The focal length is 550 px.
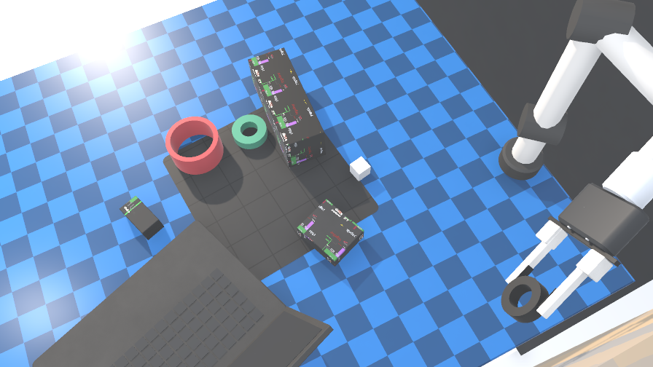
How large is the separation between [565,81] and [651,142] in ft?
0.465

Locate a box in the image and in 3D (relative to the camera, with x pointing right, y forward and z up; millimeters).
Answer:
(141, 218), at (-308, 910, -58)

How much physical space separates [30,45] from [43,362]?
1.756m

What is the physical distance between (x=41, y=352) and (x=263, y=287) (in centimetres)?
35.5

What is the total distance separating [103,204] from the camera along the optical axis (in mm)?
960

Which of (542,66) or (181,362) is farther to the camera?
(542,66)

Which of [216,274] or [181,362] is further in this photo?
[216,274]

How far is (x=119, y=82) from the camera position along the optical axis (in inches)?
42.51

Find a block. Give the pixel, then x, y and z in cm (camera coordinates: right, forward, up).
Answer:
[360,168], at (5.9, 94.8, 2.6)

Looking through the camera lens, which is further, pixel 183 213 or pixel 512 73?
pixel 512 73

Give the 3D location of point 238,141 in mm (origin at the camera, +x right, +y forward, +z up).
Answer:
(-159, 988, 76)

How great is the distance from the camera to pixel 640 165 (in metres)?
0.644

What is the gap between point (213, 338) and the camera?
83.7cm

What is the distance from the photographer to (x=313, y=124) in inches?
36.64

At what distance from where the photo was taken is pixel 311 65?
1.087 meters

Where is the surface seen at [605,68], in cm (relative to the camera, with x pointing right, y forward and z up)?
(41.7, 81.8, 17.2)

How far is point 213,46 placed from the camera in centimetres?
111.4

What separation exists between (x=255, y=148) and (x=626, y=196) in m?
0.608

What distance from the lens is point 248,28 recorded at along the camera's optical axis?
44.68 inches
